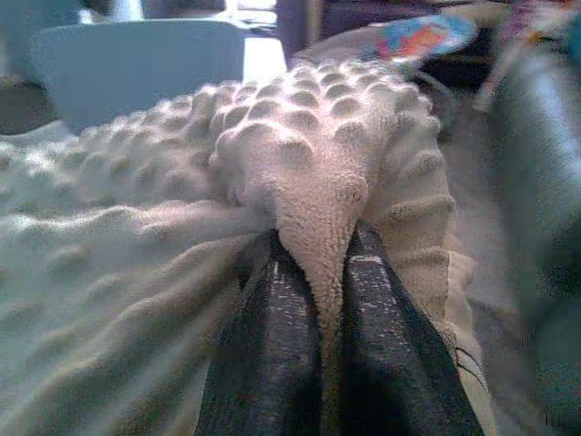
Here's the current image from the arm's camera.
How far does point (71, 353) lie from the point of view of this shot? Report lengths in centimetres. 8.6 centimetres
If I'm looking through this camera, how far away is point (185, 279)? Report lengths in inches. 3.8 inches
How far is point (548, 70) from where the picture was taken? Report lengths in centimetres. 96.9 centimetres
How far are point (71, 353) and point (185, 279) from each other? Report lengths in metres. 0.028 metres
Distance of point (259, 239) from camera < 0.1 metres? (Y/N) Y
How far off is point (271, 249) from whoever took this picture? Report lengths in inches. 2.8 inches
